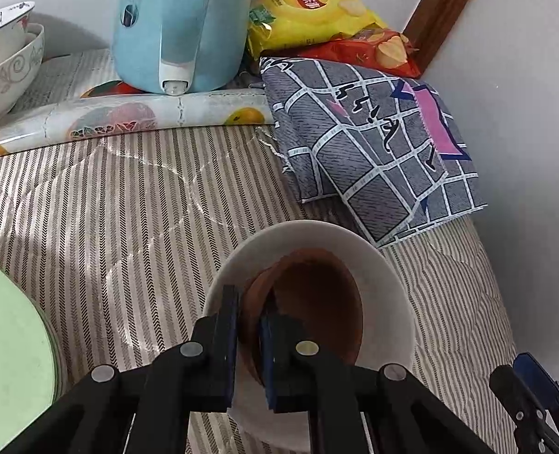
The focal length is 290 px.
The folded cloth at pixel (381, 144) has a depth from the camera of 0.254 m.
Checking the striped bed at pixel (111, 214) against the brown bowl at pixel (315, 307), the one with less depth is the brown bowl.
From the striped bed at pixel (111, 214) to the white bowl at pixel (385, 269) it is 0.188 m.
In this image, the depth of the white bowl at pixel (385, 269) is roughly 0.163 m.
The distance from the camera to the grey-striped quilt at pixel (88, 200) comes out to 0.178 m.
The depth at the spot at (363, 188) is 0.197 m.
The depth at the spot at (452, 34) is 0.363 m.
